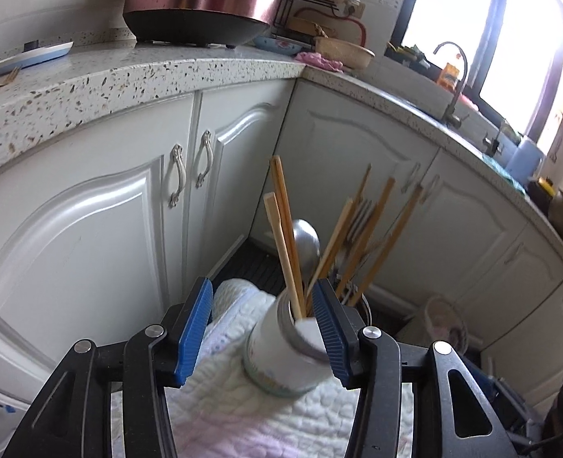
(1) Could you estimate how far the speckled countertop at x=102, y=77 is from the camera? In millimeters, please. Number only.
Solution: 131
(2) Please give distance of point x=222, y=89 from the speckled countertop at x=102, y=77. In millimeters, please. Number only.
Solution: 232
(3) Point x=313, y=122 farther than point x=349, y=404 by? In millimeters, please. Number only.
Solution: 443
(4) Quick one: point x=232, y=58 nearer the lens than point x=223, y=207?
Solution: yes
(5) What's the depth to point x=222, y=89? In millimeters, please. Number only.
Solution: 337
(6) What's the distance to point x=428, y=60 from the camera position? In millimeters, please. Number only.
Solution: 852
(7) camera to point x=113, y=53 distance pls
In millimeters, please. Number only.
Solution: 212
